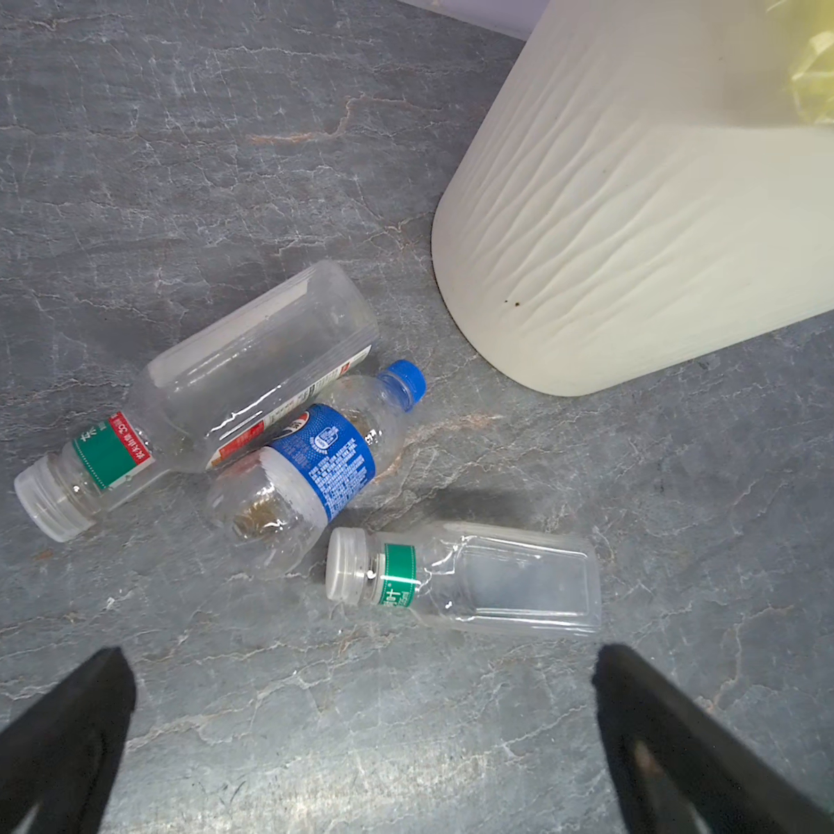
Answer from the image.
If a push sent the blue label located at (324, 447) sliding away from the small bottle located at (477, 577), which direction would it head from the camera's viewpoint, right or left? -> left
After exchanging the two side halves of this picture, would the left half contain the red-green label located at (110, 447)? -> no
Is the big bottle located at (226, 383) in the direction the gripper goes when it moves right in the camera image? -> no
If you're looking at the red-green label located at (110, 447) in the image and want to look at the blue label located at (324, 447) next, which way do you shift your gaze, right or left? -> right
If the image were mirrored left-to-right, which side would the small bottle located at (477, 577) be on relative to the big bottle located at (226, 383), right or left? -> left
